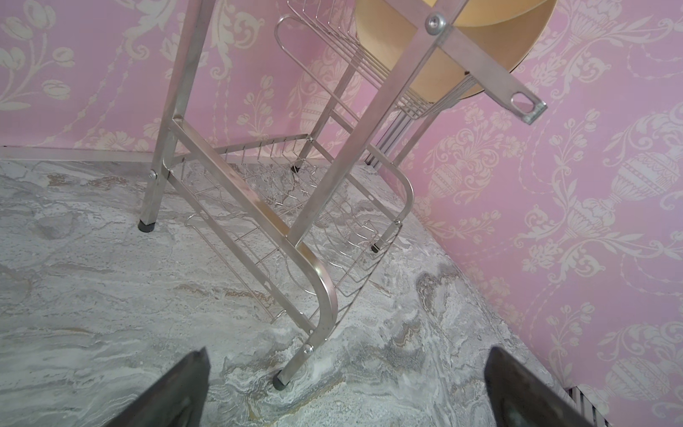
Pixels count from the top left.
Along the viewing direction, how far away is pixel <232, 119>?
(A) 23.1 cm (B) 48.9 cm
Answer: (B)
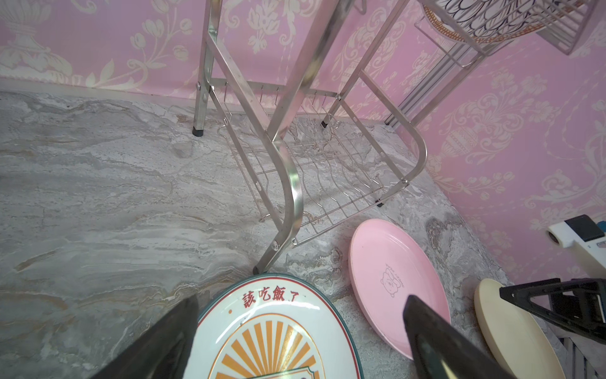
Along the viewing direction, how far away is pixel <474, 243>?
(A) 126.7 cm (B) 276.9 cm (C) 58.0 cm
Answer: (C)
